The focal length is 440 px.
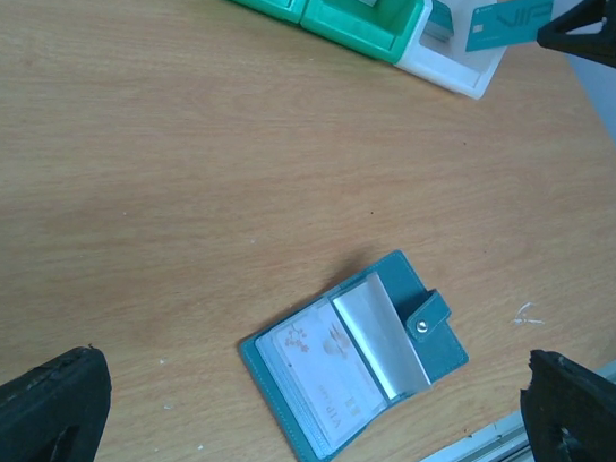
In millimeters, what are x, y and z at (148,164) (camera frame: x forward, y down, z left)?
(350, -53, 126)

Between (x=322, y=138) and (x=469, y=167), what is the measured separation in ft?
0.632

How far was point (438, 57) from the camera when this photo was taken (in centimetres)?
49.9

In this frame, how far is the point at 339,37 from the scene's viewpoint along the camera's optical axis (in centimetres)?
47.3

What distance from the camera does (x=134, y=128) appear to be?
356 millimetres

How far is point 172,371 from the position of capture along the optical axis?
0.302 meters

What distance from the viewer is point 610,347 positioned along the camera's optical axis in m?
0.499

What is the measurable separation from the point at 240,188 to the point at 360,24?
9.13 inches

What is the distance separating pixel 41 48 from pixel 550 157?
0.600 meters

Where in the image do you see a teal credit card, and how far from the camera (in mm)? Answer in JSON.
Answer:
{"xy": [508, 20], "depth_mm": 450}

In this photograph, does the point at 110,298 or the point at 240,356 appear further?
the point at 240,356

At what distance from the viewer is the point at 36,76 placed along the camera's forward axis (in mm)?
339

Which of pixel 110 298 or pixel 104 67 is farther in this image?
pixel 104 67

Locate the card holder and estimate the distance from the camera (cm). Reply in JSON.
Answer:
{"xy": [350, 375], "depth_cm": 33.8}

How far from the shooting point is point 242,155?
1.279ft

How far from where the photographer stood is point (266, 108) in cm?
42.1

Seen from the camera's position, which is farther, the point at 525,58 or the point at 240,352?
the point at 525,58

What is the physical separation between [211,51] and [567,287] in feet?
1.532

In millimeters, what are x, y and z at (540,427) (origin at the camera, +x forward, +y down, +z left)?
(86, 38, -45)
